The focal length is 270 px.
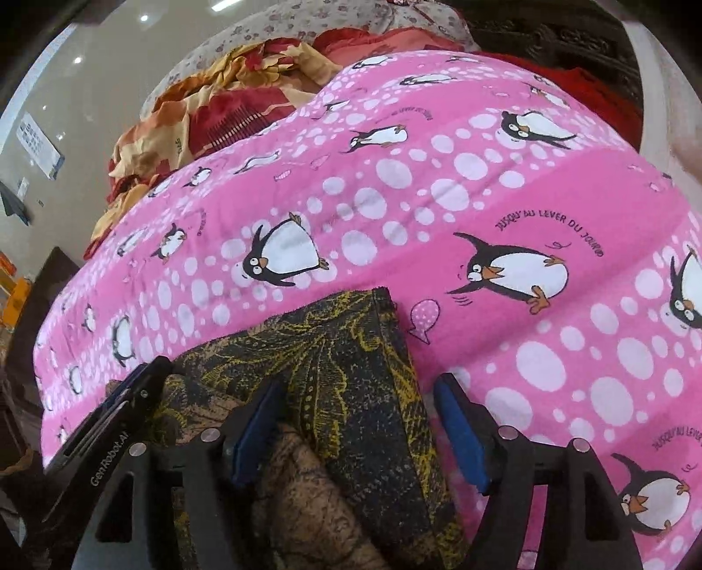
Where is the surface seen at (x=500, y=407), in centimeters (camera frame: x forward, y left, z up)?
(9.0, -5.8, -3.8)

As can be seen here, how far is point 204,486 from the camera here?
0.164ft

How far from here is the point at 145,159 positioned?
416 millimetres

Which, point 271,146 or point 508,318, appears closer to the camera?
point 508,318

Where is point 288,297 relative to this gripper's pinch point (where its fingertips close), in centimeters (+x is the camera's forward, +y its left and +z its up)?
(1.8, 3.7, 4.4)

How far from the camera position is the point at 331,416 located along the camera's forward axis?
96mm

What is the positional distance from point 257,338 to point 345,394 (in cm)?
5.7

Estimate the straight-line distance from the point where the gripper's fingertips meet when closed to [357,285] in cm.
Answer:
5.0

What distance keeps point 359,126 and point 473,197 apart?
0.124 meters

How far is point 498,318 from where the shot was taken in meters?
0.103

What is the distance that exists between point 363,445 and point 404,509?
0.028 meters

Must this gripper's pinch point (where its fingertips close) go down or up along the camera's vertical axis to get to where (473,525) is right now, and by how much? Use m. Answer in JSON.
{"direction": "down", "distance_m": 0.045}

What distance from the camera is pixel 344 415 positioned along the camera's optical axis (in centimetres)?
9.4

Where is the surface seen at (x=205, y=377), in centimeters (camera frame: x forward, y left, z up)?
(12.7, 8.0, -3.6)

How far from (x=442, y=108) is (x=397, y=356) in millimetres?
178

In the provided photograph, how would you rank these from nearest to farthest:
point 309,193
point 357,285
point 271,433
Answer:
point 271,433
point 357,285
point 309,193

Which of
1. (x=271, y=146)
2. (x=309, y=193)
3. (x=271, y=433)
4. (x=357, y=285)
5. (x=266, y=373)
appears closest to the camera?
(x=271, y=433)

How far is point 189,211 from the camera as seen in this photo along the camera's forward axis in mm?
208

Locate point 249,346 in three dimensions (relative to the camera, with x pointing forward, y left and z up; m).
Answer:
(0.128, 0.052, -0.018)

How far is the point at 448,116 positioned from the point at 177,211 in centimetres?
27.1

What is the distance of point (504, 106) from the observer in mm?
128

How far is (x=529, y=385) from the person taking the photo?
8.9cm

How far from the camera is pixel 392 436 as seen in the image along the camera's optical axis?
0.279ft

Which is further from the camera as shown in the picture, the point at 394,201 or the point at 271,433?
the point at 394,201

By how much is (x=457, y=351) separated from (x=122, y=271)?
310 millimetres

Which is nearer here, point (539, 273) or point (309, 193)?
point (539, 273)

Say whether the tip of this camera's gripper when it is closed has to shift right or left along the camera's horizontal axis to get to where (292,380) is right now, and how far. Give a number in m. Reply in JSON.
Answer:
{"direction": "left", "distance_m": 0.027}
